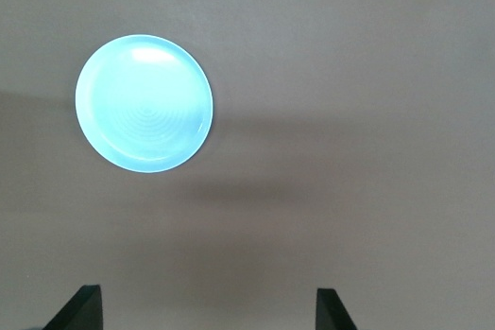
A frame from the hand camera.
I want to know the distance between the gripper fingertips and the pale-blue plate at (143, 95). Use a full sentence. The pale-blue plate lies roughly 15.5 inches from the fingertips.
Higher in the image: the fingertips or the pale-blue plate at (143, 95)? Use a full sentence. The pale-blue plate at (143, 95) is higher in the image.
